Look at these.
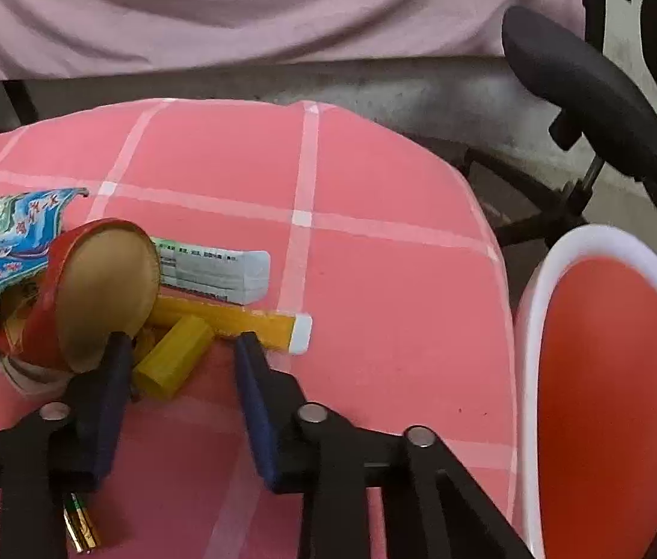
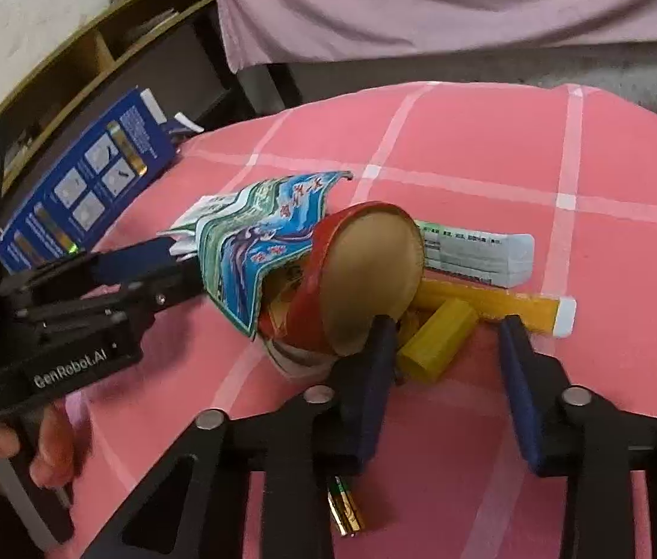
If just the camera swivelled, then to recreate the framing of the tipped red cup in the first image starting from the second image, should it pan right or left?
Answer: Right.
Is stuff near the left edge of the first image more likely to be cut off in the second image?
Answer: No.
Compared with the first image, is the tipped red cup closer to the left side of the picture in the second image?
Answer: No.
